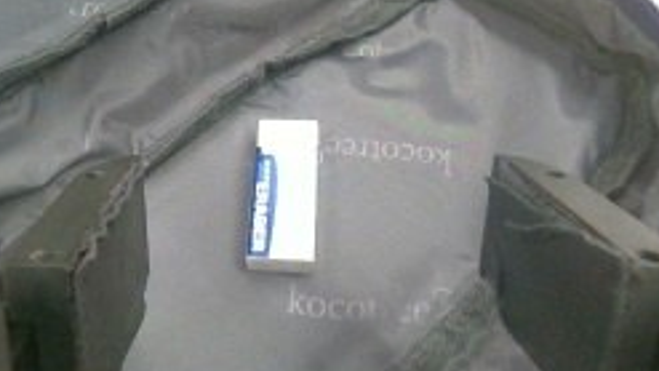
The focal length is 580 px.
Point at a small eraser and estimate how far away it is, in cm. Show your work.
Location: (284, 185)
Edge pixels: (279, 271), (288, 122)
Size in the image = sqrt((288 - 279)**2 + (271 - 122)**2) = 149 px
Real size ~ 4.3 cm
Depth = focal length * real size / size in the image = 580 * 4.3 / 149 = 16.7 cm
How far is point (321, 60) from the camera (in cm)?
19.2
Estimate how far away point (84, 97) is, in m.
0.170
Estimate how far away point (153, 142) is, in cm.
17.6
